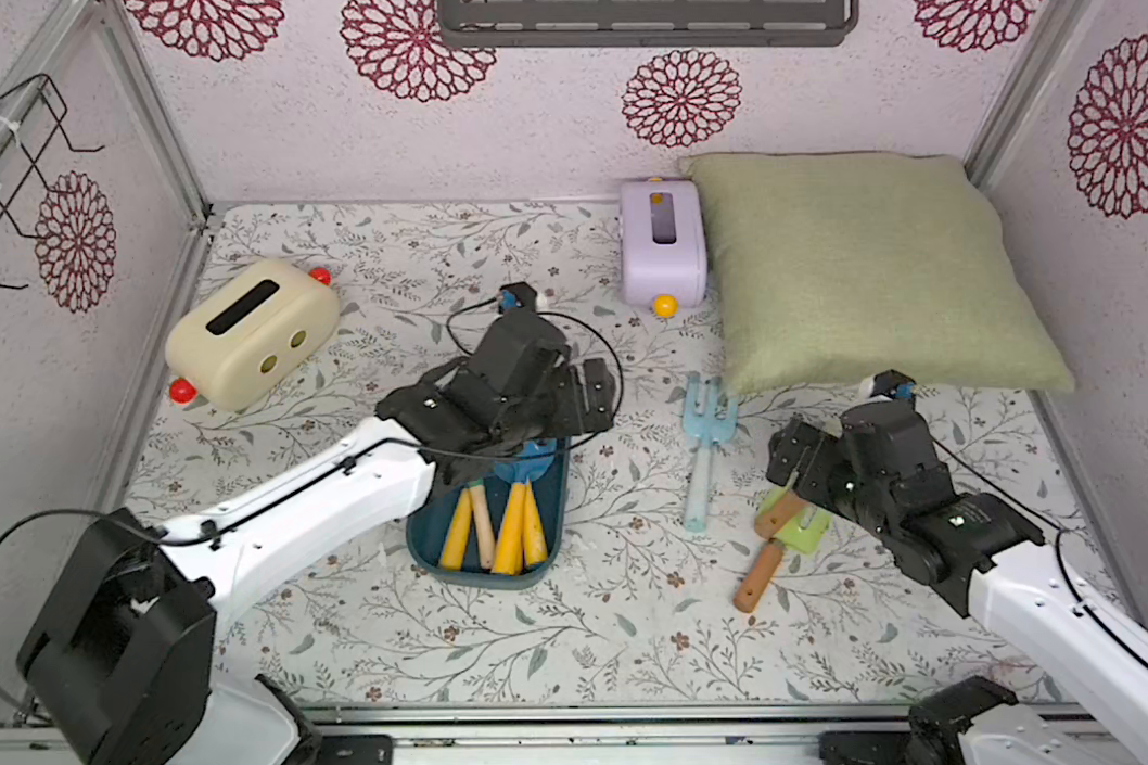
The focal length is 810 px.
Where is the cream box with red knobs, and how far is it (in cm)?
(247, 336), 96.7 cm
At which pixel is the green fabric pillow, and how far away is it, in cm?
(894, 266), 99.0 cm
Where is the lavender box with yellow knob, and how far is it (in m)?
(663, 246), 1.066 m
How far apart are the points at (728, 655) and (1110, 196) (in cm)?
70.8
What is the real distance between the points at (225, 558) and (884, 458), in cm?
49.8
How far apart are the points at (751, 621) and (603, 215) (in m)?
0.61
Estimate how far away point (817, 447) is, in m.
0.76
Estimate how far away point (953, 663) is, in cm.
82.2
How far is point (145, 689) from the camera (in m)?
0.41
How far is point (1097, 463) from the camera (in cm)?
99.3
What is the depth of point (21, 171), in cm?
81.8
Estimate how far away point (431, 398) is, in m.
0.62
